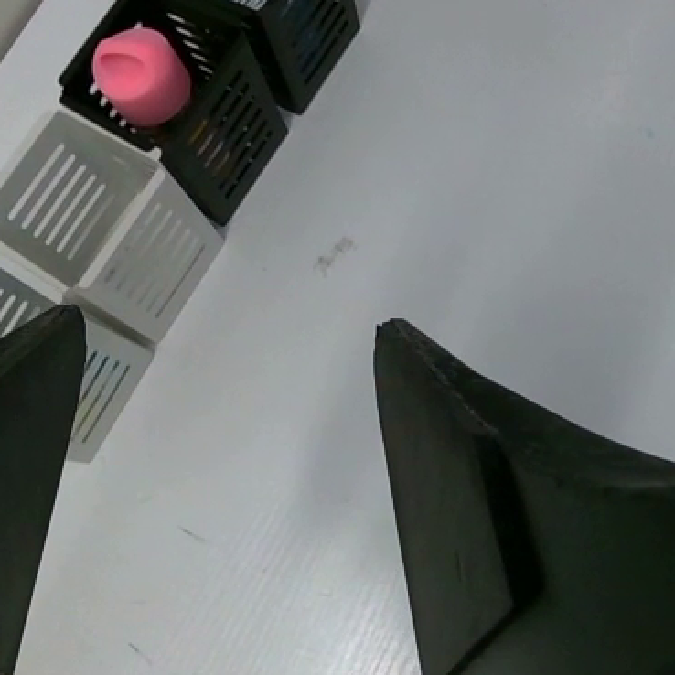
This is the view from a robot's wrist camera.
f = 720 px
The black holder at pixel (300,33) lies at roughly 41.2 cm from the camera.
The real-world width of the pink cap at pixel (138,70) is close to 4.0 cm.
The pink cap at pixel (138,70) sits 34.7 cm from the camera.
